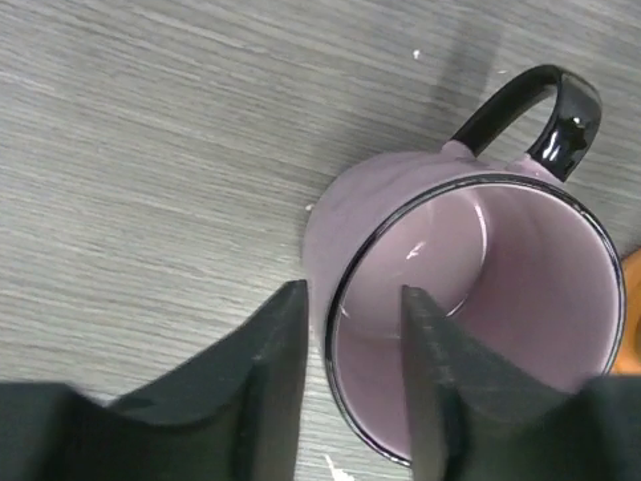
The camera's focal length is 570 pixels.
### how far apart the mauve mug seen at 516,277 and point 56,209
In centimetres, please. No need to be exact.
17 cm

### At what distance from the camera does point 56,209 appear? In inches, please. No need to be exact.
9 in

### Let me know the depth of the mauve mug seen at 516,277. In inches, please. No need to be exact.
8 in

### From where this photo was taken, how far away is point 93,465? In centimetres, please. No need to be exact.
4 cm

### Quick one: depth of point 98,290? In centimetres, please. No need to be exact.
23 cm

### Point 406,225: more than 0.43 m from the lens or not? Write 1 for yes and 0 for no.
0

